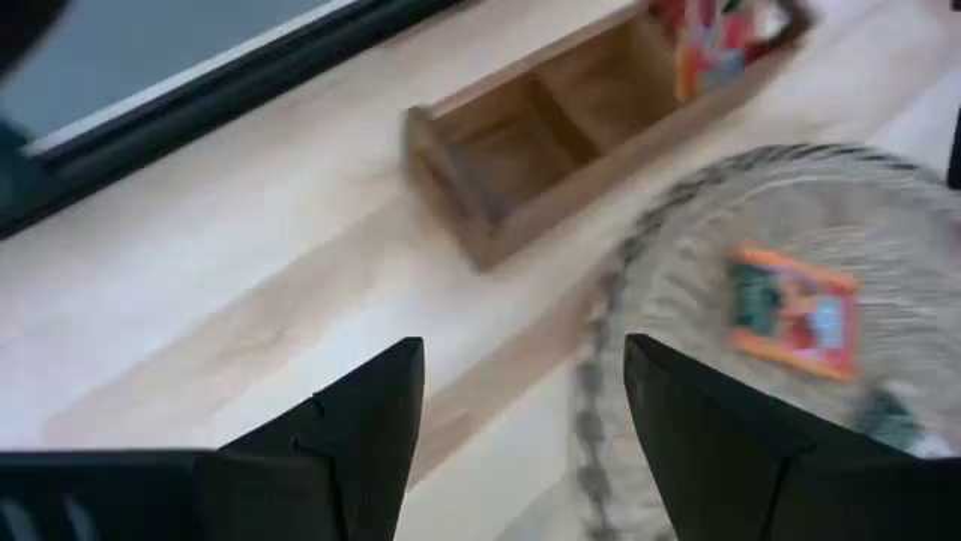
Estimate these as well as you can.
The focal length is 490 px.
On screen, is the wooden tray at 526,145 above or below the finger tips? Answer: above
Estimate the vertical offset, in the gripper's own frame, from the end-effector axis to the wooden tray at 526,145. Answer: up: 29 millimetres
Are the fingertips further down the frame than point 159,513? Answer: nope
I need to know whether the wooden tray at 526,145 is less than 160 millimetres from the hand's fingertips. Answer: nope
